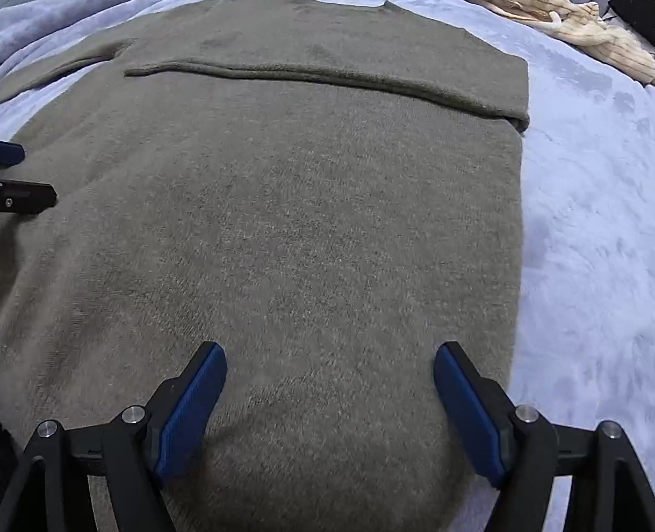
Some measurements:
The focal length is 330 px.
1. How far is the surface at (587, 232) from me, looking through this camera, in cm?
16 cm
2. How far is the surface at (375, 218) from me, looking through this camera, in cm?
15 cm
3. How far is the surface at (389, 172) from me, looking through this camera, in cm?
17 cm
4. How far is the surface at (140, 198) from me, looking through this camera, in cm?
15 cm
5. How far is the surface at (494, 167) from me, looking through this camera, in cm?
17 cm
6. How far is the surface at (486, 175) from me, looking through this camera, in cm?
17 cm
